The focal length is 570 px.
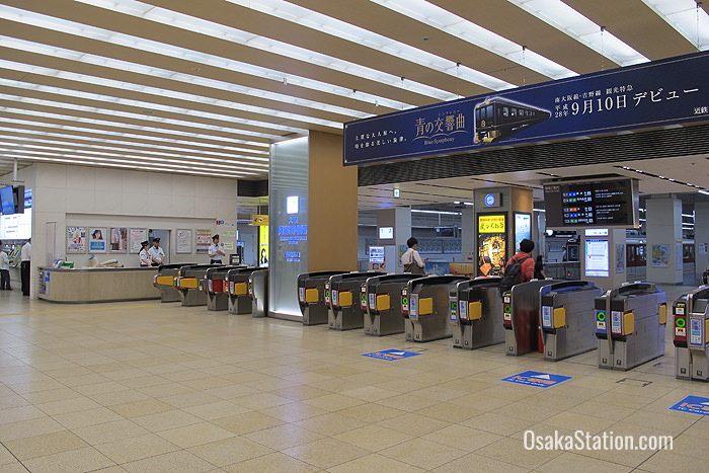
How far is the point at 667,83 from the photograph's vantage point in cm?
555

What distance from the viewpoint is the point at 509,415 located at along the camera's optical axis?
463cm

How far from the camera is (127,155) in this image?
517 inches

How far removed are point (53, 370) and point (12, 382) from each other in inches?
23.6

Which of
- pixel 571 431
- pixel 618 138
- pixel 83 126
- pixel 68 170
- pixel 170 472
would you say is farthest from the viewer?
pixel 68 170

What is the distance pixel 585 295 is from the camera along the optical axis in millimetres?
7602

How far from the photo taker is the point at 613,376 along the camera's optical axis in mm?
6133

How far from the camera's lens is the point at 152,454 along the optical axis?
12.3ft

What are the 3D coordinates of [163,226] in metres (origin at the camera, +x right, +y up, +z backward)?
(-5.49, 0.29, -16.28)

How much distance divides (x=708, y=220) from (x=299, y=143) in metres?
21.3

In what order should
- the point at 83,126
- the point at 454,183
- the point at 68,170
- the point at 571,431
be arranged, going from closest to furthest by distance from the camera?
the point at 571,431 → the point at 83,126 → the point at 454,183 → the point at 68,170

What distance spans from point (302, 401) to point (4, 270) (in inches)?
639

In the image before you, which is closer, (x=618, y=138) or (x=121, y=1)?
(x=121, y=1)

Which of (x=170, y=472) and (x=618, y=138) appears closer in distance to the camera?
(x=170, y=472)

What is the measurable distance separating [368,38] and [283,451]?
15.0ft

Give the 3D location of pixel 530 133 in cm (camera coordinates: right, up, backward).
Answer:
(202, 119, -650)

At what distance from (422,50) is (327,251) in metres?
5.02

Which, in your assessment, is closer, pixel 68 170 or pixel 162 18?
pixel 162 18

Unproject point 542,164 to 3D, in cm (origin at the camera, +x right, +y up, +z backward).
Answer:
(319, 122, -962)

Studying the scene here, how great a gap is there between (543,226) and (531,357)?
1784 cm

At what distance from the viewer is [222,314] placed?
11703mm

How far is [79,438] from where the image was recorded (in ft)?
13.4

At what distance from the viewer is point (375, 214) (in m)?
28.8
